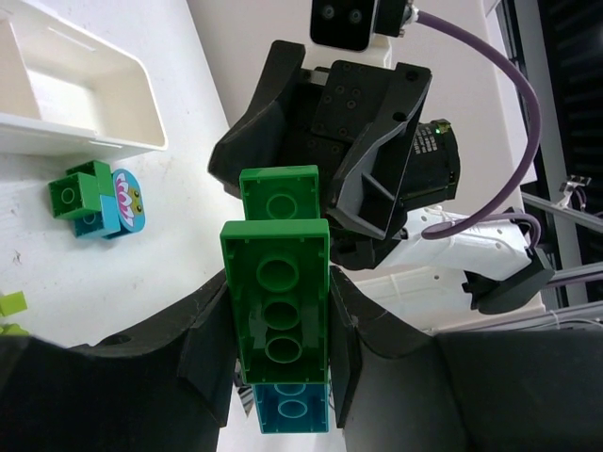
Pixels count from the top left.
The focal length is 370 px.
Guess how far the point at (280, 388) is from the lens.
144 mm
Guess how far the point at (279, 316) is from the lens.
124 mm
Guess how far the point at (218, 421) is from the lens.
100 mm
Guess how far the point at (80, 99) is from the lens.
360 mm
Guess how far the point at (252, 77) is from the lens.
784 mm
